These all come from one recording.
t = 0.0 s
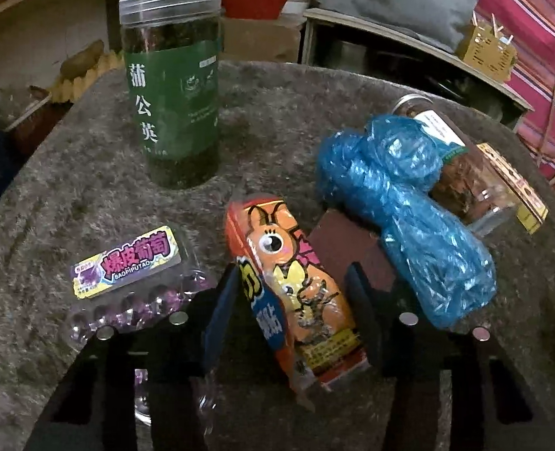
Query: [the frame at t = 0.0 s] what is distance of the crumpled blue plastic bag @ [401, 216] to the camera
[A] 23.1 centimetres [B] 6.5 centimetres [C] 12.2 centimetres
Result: C
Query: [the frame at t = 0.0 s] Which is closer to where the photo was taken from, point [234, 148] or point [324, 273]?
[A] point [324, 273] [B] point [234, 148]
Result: A
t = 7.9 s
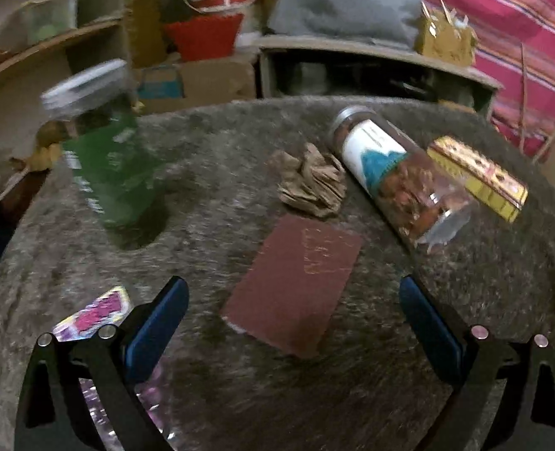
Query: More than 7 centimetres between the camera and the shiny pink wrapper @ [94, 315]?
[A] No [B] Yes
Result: B
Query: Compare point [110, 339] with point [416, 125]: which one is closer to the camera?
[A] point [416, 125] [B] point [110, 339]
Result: B
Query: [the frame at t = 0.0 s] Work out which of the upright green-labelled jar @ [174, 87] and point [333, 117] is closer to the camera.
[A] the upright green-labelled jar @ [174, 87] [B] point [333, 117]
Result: A
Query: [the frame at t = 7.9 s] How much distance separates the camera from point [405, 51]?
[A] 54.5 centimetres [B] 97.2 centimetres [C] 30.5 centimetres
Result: A
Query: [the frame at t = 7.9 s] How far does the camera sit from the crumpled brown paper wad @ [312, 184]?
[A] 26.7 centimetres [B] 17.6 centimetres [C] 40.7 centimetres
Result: B
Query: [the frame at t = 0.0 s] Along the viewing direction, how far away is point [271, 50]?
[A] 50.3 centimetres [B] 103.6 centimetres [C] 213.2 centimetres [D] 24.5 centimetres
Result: A
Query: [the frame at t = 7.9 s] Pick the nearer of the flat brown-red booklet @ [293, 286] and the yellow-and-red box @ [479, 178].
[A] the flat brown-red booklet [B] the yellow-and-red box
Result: A
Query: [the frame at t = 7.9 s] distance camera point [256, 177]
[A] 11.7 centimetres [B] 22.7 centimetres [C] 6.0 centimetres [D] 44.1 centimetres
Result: B
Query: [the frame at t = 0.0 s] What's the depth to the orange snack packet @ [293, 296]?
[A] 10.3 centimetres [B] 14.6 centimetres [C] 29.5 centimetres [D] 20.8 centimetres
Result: A
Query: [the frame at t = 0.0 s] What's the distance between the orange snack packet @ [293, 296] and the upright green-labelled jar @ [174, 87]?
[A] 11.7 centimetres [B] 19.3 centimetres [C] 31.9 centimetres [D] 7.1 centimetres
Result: A
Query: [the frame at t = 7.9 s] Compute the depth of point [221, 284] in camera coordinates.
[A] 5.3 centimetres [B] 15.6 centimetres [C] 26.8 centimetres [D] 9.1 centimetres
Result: B
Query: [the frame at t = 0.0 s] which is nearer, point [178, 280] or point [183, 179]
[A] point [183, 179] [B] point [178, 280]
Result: B
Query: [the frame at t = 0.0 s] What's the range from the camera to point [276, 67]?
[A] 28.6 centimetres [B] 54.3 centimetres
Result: A
